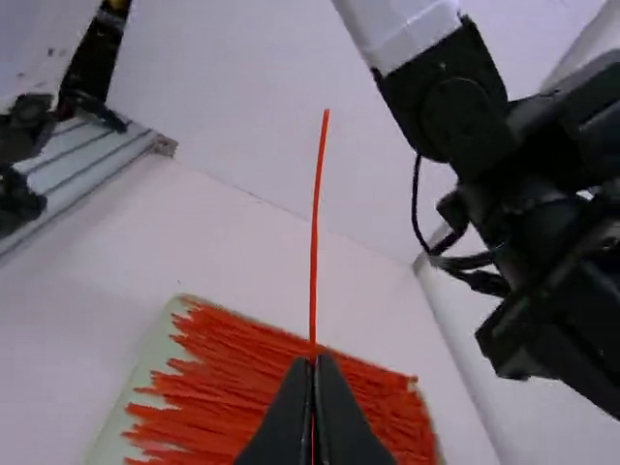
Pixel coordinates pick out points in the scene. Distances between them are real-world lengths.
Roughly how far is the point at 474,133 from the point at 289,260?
0.506m

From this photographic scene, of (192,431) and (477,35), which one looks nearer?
(477,35)

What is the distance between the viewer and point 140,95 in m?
0.743

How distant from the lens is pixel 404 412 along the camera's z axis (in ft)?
1.609

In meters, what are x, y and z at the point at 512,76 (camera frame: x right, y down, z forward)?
(0.398, -0.318, 0.743)

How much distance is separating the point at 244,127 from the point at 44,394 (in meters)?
0.588

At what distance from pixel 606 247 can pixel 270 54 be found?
2.258ft

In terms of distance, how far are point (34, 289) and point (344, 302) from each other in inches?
17.34

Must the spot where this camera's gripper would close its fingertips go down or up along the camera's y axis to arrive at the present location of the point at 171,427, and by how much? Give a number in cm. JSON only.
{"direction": "down", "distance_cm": 13.5}

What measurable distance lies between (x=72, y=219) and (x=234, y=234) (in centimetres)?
24.9

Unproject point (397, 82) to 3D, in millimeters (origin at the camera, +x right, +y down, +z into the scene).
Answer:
(47, -84, 205)

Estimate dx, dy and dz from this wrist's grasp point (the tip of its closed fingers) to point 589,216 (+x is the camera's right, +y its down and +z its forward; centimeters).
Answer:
(11.7, -4.4, 6.5)

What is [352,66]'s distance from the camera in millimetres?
727

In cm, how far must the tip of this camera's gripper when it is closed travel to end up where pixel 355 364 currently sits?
45.2

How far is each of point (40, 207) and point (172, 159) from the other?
0.399 m

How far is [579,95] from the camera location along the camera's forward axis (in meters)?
0.202

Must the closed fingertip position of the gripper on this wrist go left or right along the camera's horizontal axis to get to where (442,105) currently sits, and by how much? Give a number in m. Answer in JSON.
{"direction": "right", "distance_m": 0.070}

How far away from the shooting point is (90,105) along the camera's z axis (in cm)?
67.6

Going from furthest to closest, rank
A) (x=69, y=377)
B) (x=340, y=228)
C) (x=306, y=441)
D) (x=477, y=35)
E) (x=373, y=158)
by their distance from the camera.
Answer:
1. (x=340, y=228)
2. (x=373, y=158)
3. (x=69, y=377)
4. (x=477, y=35)
5. (x=306, y=441)

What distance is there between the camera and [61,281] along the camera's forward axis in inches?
16.33

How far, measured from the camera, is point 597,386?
0.147 metres

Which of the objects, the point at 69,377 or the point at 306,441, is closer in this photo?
the point at 306,441

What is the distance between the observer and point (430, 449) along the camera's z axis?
0.460 m

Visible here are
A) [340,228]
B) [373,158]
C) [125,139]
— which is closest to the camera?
[125,139]

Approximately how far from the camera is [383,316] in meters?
0.684

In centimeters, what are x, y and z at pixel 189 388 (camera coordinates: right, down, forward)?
(-12.2, 15.2, 37.7)

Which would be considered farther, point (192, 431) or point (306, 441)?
point (192, 431)
